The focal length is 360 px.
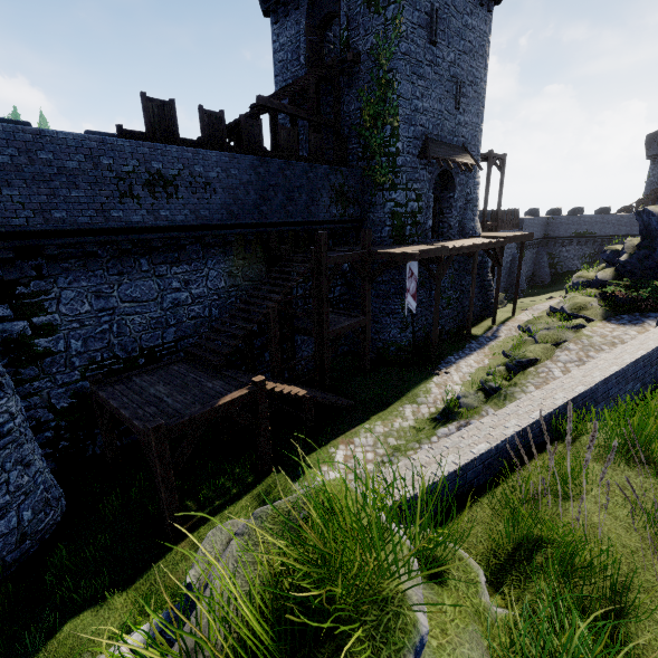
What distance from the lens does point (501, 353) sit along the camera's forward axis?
64.5 feet

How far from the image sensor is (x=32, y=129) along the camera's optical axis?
9080 mm

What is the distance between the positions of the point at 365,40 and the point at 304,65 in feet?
14.8

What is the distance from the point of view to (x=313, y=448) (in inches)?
476

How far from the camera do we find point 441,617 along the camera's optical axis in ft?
8.15

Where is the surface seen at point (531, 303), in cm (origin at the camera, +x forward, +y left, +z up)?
(3245, -1815, 231)

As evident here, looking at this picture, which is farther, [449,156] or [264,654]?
[449,156]

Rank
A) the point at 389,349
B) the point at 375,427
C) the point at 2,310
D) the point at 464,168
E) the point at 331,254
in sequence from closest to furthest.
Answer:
the point at 2,310 < the point at 375,427 < the point at 331,254 < the point at 389,349 < the point at 464,168

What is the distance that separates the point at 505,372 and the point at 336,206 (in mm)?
11289

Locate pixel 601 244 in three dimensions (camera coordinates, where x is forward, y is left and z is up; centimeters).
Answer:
(4707, -3541, 1104)

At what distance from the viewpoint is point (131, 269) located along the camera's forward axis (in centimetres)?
1196

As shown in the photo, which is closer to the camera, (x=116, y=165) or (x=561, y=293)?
(x=116, y=165)

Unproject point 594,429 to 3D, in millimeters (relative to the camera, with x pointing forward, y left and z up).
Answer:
(3406, -2490, -941)

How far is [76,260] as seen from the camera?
1073 cm

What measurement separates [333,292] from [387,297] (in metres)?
3.19

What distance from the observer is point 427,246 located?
17.7 m

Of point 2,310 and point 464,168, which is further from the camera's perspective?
point 464,168

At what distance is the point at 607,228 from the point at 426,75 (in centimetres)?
4105

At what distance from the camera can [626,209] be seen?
46.9m

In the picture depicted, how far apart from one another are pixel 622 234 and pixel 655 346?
49.9m

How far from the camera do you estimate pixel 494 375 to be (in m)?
14.8

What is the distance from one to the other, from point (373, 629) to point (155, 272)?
1294 cm

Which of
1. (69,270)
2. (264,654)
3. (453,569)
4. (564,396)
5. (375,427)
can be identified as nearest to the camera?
(264,654)
